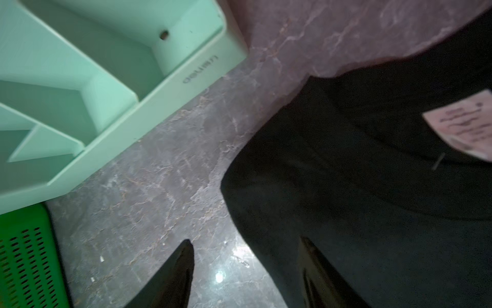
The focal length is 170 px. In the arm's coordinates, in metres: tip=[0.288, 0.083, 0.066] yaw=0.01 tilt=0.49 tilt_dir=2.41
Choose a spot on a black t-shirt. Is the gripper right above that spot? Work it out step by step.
Black t-shirt: at (332, 176)
Going straight down, the gripper lands at: (263, 215)
Error right in the picture: about 0.045 m
Error up in the picture: about 0.032 m
Picture right, in the arm's axes = (cos(yaw), sin(yaw)) = (cos(0.01), sin(0.01)) = (1.000, 0.010)
Picture up, in the arm's axes = (-sin(yaw), cos(yaw)) = (-0.010, 1.000)
Move = error right * picture right + error up * picture up = 0.045 * (1.000, 0.010) + 0.032 * (-0.010, 1.000) = (0.045, 0.032) m
Target = tip + move = (0.288, 0.083) + (0.045, 0.032) = (0.333, 0.115) m
Length of the move = sqrt(0.045^2 + 0.032^2) = 0.055 m
Lined up (within 0.02 m)? 0.055 >= 0.02, so no
